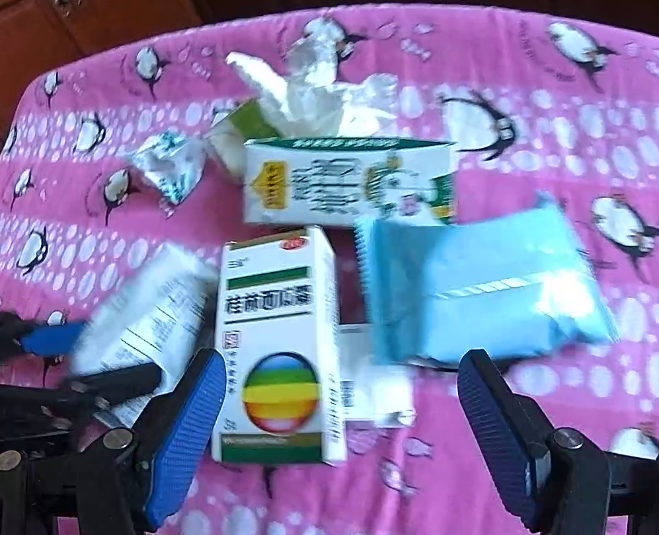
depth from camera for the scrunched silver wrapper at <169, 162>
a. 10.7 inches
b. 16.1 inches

a.

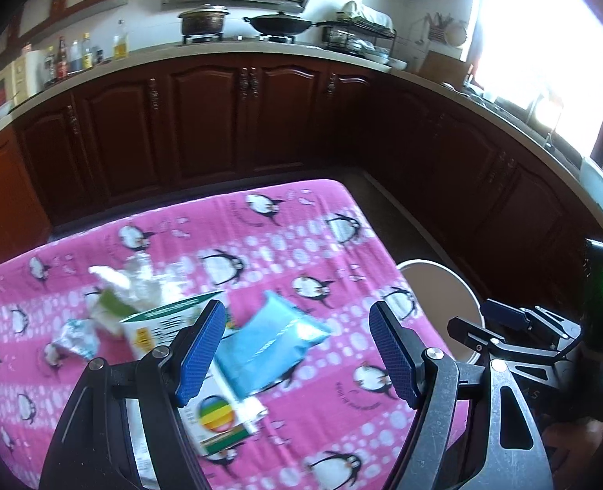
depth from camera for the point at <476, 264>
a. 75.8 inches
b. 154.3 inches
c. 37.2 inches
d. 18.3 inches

c.

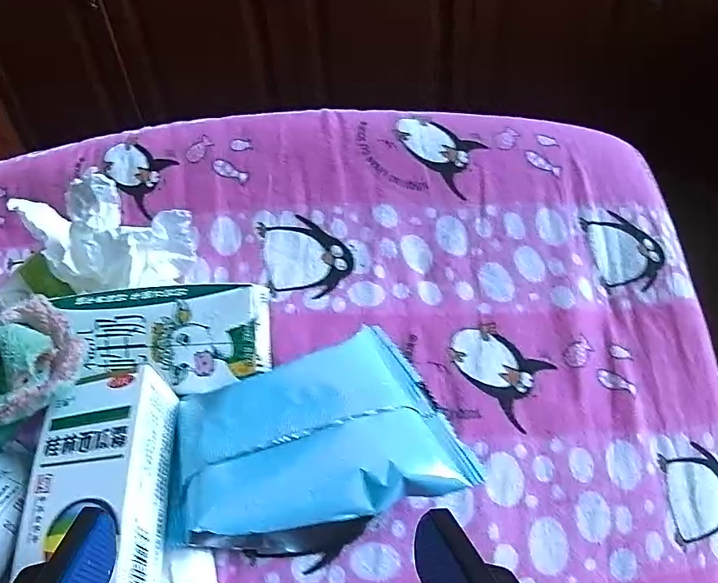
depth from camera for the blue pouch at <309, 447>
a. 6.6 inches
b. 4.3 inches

a.

